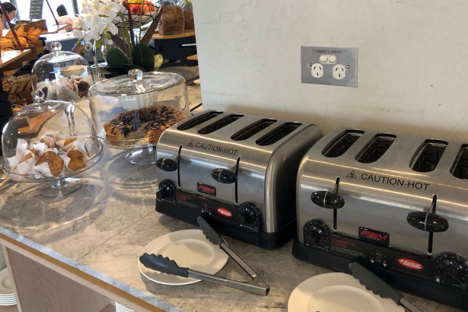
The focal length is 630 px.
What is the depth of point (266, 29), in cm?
149.0
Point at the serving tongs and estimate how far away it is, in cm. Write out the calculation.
Location: (192, 273)
Edges: (142, 254), (267, 284)
Apparent span = √((267 − 142)² + (284 − 254)²) = 129 px
Physical span ≈ 24.4 cm
Depth = focal length × physical span / apparent span = 630 × 24.4 / 129 = 119.2 cm
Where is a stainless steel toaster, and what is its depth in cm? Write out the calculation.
Location: (234, 174)
Edges: (155, 162), (294, 182)
Apparent span = √((294 − 155)² + (182 − 162)²) = 140 px
Physical span ≈ 29.0 cm
Depth = focal length × physical span / apparent span = 630 × 29.0 / 140 = 130.5 cm
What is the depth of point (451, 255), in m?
1.068
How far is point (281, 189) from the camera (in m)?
1.254
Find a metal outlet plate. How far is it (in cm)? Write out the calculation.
Location: (329, 66)
Edges: (301, 62), (357, 68)
Apparent span = √((357 − 301)² + (68 − 62)²) = 56 px
Physical span ≈ 12.6 cm
Depth = focal length × physical span / apparent span = 630 × 12.6 / 56 = 141.8 cm
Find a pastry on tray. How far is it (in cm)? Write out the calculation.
Location: (142, 124)
Edges: (104, 132), (184, 114)
Apparent span = √((184 − 104)² + (132 − 114)²) = 82 px
Physical span ≈ 22.0 cm
Depth = focal length × physical span / apparent span = 630 × 22.0 / 82 = 169.0 cm
